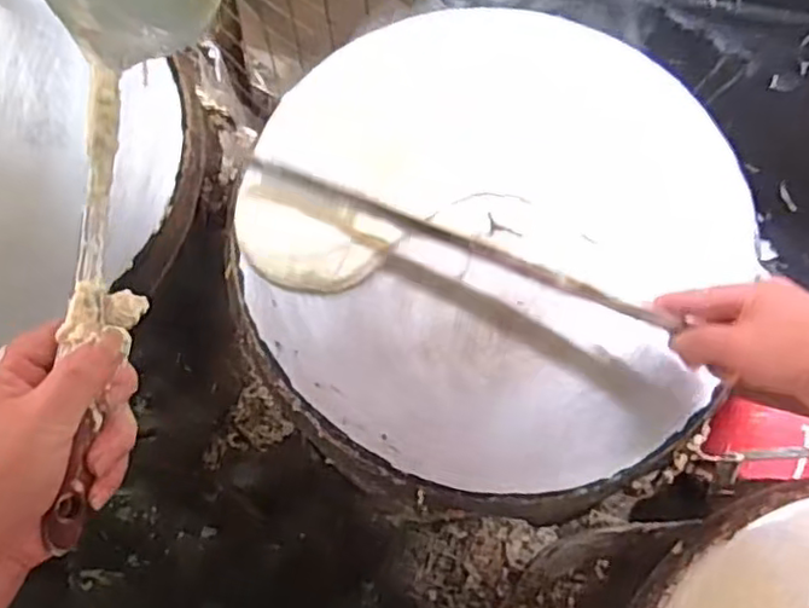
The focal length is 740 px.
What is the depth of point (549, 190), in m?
0.53
